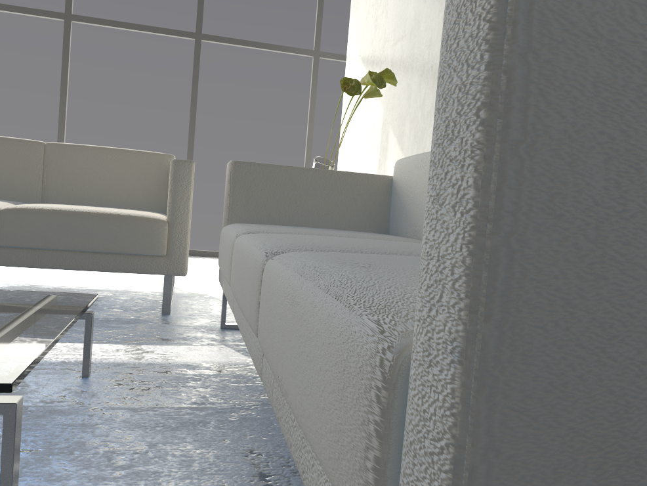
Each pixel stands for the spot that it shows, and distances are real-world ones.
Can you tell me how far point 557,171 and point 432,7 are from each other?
2438mm

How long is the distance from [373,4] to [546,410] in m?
3.36

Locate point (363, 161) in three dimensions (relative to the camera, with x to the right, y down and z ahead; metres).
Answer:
(0.23, -0.46, 3.30)

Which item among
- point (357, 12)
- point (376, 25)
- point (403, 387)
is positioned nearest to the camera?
point (403, 387)

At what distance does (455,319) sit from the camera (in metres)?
0.28

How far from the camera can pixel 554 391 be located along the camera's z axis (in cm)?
28

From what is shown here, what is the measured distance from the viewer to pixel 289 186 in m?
2.05

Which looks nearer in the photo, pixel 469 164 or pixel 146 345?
pixel 469 164

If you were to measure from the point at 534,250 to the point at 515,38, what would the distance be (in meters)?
0.10

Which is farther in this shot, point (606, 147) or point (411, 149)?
point (411, 149)

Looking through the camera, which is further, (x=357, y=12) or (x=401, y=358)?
(x=357, y=12)

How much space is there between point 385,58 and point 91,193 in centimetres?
162

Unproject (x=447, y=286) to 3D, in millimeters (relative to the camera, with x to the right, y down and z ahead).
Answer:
(63, 22, 295)

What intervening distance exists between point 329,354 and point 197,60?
4533mm

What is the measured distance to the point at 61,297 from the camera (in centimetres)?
134

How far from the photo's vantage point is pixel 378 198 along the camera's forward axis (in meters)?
2.13

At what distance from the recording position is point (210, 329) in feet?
6.62

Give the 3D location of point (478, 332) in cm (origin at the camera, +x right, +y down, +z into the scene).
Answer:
(7, 4, 28)

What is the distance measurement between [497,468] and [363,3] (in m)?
3.61

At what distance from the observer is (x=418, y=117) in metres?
2.54

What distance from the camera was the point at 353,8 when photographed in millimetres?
3755

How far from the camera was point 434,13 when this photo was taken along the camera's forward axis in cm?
245

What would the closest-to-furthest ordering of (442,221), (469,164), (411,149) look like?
1. (469,164)
2. (442,221)
3. (411,149)
